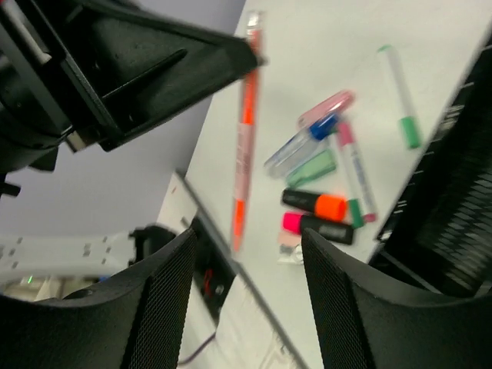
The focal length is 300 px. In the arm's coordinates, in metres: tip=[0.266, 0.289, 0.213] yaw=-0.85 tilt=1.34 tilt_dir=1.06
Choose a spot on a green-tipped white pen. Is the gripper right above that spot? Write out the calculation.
Green-tipped white pen: pixel (400, 96)
Going straight down, the gripper lands at: (437, 246)
Gap right in the image ≈ -0.012 m
Gap up in the image ≈ 0.154 m
Image right, in the arm's axes = (cos(yaw), sin(yaw)) = (cos(-0.85), sin(-0.85)) = (0.660, -0.751)
Image up, in the arm's axes = (-sin(yaw), cos(yaw)) = (0.751, 0.660)
Move = gap right × image right + gap up × image up = -0.012 × (0.660, -0.751) + 0.154 × (0.751, 0.660) = (0.108, 0.111) m
New position = tip + move = (0.266, 0.289) + (0.108, 0.111) = (0.374, 0.400) m
Distance to move = √(0.108² + 0.111²) = 0.155 m
Lined up (within 0.02 m)? 0.155 ≥ 0.02, so no
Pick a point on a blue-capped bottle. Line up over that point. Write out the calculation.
Blue-capped bottle: pixel (304, 145)
Going straight down, the gripper lands at: (437, 246)
Gap right in the image ≈ -0.131 m
Gap up in the image ≈ 0.137 m
Image right, in the arm's axes = (cos(yaw), sin(yaw)) = (cos(-0.85), sin(-0.85)) = (0.660, -0.751)
Image up, in the arm's axes = (-sin(yaw), cos(yaw)) = (0.751, 0.660)
Move = gap right × image right + gap up × image up = -0.131 × (0.660, -0.751) + 0.137 × (0.751, 0.660) = (0.016, 0.189) m
New position = tip + move = (0.266, 0.289) + (0.016, 0.189) = (0.282, 0.478) m
Distance to move = √(0.016² + 0.189²) = 0.190 m
Already lined up (within 0.02 m)? 0.190 ≥ 0.02, so no
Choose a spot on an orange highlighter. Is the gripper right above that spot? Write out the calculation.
Orange highlighter: pixel (317, 203)
Going straight down, the gripper lands at: (437, 246)
Gap right in the image ≈ -0.122 m
Gap up in the image ≈ 0.060 m
Image right, in the arm's axes = (cos(yaw), sin(yaw)) = (cos(-0.85), sin(-0.85)) = (0.660, -0.751)
Image up, in the arm's axes = (-sin(yaw), cos(yaw)) = (0.751, 0.660)
Move = gap right × image right + gap up × image up = -0.122 × (0.660, -0.751) + 0.060 × (0.751, 0.660) = (-0.035, 0.131) m
New position = tip + move = (0.266, 0.289) + (-0.035, 0.131) = (0.231, 0.420) m
Distance to move = √((-0.035)² + 0.131²) = 0.136 m
Lined up (within 0.02 m)? 0.136 ≥ 0.02, so no
